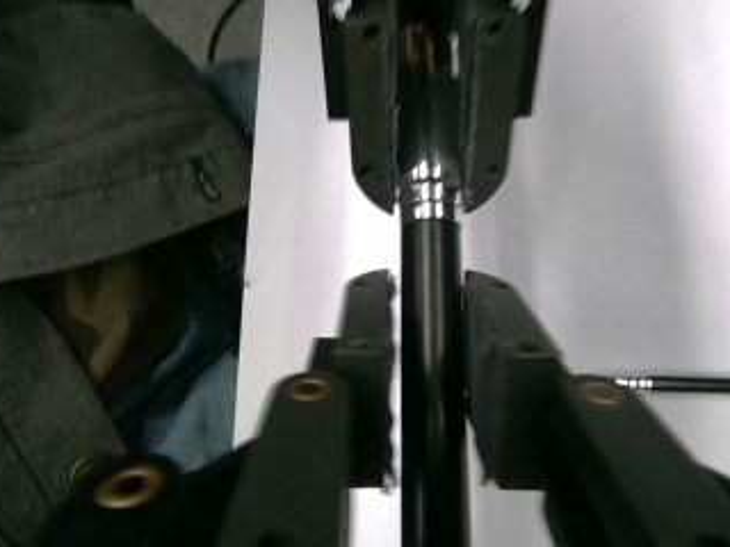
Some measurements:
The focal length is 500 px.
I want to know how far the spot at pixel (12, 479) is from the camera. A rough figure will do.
229 mm.

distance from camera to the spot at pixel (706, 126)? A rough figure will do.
206 mm.

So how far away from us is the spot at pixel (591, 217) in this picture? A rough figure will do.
199 mm.

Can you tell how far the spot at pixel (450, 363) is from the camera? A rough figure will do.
92 mm.

